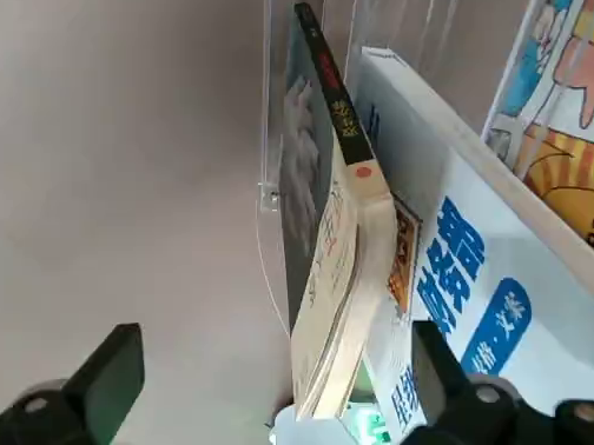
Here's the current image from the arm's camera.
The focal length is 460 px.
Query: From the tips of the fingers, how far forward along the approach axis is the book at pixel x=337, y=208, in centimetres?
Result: 3.8 centimetres
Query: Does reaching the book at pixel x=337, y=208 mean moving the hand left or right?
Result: right
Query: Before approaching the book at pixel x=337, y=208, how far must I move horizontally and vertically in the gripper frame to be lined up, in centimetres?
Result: 2.1 centimetres right and 3.2 centimetres up
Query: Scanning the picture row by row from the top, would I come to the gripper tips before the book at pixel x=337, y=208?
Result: no
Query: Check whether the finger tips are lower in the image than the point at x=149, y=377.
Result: no
